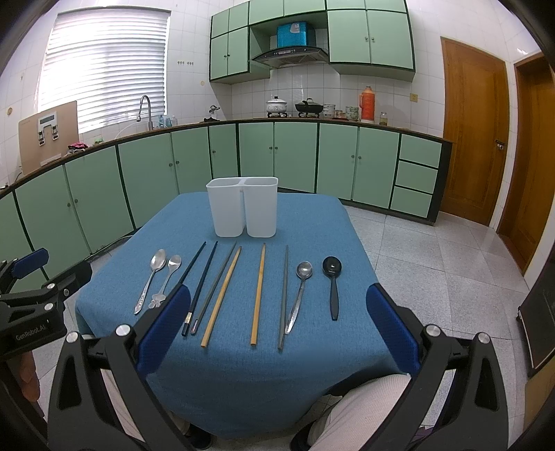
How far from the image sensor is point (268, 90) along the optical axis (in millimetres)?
2265

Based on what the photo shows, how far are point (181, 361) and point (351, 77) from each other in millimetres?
2519

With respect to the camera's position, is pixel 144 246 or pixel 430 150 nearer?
pixel 144 246

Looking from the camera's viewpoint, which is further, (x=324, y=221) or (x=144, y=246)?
(x=324, y=221)

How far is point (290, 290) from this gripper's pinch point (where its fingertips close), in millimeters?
215

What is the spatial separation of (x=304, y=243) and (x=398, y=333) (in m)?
0.384

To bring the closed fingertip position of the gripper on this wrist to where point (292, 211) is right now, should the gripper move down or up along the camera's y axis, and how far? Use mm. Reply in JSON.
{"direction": "up", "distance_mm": 84}

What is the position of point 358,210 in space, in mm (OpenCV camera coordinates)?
(709, -155, 1820)

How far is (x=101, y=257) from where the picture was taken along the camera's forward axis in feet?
3.776

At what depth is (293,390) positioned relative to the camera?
0.221m

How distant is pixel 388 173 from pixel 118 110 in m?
2.509

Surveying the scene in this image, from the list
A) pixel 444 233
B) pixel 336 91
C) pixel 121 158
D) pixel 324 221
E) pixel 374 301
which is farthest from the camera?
pixel 336 91

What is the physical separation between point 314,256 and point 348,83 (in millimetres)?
2229

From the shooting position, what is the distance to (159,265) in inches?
14.33

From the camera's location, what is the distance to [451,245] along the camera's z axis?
1300 millimetres

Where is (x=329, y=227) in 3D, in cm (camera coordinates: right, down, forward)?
(12.3, -0.1, 51.5)

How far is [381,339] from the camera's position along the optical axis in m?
0.241

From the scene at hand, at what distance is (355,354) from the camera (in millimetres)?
227

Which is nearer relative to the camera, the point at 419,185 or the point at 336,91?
the point at 419,185

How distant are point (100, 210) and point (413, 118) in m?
2.865

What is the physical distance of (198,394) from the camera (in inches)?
8.50

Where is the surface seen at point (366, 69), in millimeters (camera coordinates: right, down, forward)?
(814, -1477, 1461)

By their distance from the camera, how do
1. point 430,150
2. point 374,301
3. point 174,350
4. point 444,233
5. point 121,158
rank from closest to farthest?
point 374,301, point 174,350, point 121,158, point 430,150, point 444,233

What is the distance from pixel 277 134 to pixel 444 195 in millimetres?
1904

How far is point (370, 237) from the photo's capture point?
56.30 inches

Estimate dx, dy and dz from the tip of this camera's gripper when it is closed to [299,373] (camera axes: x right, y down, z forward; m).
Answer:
(0.024, 0.140, 0.086)

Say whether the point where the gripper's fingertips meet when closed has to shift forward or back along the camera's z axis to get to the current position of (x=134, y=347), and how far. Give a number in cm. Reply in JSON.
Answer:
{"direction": "back", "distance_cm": 7.4}
